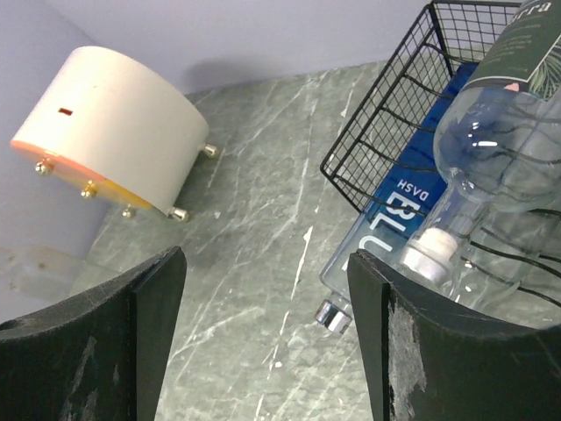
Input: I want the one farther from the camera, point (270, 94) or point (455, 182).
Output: point (270, 94)
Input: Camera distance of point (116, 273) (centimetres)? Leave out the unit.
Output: 69.5
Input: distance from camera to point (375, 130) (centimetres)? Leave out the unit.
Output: 51.5
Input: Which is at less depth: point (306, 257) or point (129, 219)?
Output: point (306, 257)
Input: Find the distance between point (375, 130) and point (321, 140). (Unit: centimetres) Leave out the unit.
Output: 8.3
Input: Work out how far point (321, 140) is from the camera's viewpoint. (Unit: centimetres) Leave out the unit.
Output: 56.1
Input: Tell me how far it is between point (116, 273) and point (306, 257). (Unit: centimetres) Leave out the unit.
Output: 39.5
